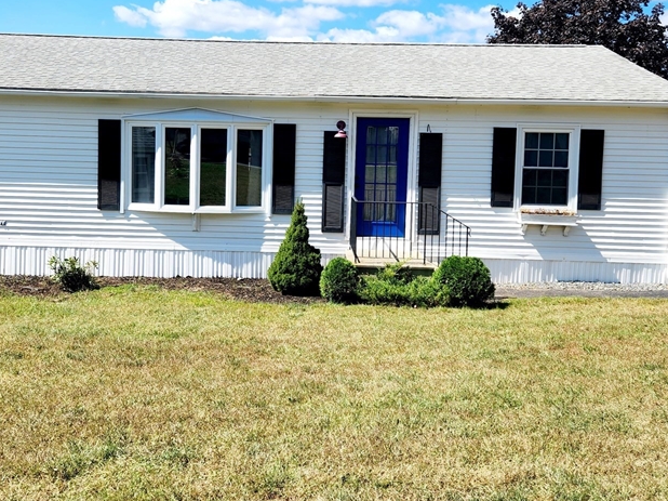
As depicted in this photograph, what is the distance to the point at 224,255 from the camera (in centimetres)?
1104

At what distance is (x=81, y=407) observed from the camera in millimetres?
4989

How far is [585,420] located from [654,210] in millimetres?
7394

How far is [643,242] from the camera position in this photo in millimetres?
11353

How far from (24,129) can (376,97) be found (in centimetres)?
610

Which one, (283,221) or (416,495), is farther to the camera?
(283,221)

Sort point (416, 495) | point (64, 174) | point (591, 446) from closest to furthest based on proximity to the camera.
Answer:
point (416, 495)
point (591, 446)
point (64, 174)

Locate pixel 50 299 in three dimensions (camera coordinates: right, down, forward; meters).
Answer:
(-4.28, 0.73, 9.38)

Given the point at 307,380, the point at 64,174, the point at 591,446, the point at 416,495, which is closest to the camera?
the point at 416,495

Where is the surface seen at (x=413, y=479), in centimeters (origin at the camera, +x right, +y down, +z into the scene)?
(46, 135, 400)

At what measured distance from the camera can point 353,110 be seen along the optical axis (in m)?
10.8

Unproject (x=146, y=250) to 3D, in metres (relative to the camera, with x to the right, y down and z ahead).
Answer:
(-3.30, -0.01, 10.98)

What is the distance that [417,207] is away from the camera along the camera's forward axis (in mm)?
11068

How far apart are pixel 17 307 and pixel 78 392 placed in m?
4.02

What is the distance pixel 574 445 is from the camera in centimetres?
457

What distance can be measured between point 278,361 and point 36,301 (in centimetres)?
466

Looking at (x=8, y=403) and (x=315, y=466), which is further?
(x=8, y=403)

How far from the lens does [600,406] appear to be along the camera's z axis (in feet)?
17.6

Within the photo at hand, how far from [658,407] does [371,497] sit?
2826 millimetres

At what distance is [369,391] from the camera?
563cm

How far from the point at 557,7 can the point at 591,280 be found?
38.4 ft

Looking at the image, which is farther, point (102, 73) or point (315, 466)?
point (102, 73)

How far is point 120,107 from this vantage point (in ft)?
34.6
